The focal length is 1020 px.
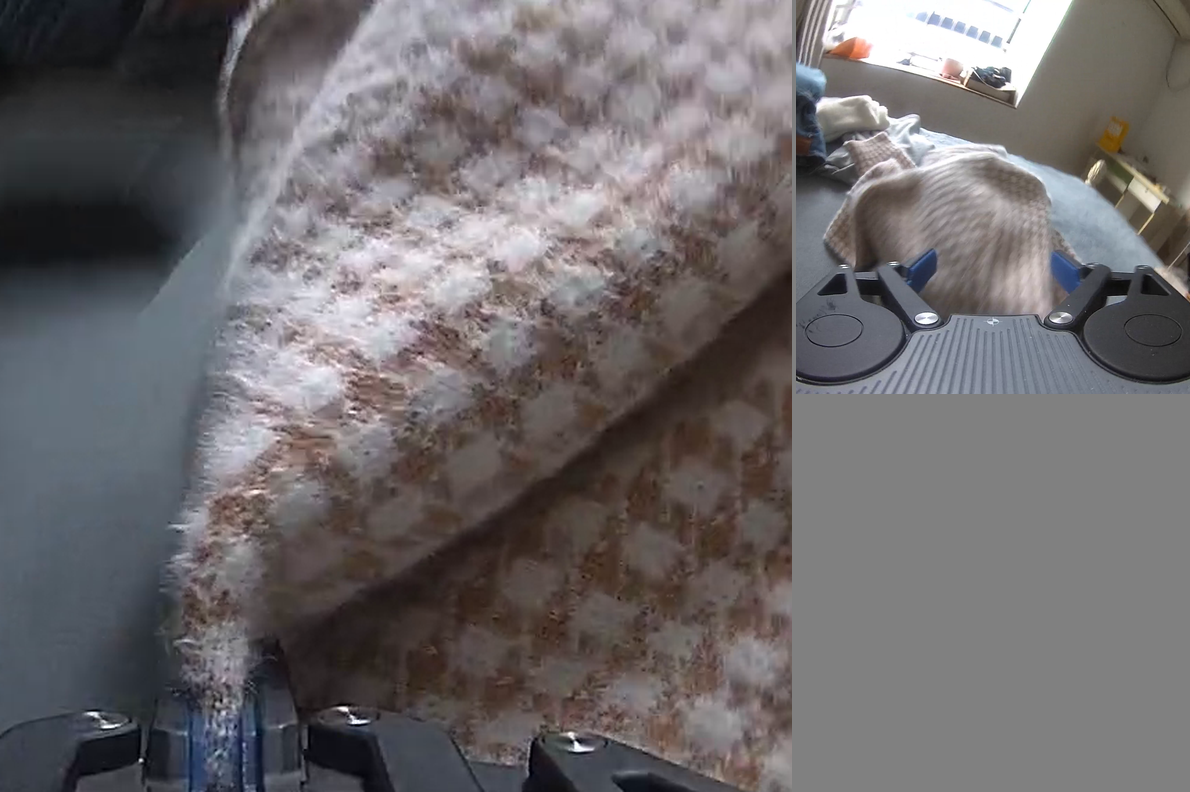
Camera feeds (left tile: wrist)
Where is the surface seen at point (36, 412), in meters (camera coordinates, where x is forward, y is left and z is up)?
(0.404, 0.145, -0.006)

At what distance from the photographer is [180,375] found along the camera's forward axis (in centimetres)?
39.8

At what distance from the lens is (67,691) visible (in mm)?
299

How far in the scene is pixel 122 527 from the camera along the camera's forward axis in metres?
0.345

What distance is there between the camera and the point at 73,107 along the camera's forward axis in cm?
62.6

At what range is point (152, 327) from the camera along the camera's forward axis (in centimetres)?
42.7

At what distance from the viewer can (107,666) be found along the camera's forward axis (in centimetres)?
30.3

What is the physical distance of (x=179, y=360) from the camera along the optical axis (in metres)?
0.405

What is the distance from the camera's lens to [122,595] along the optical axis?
32.2cm

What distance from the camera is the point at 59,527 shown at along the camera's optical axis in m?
0.353
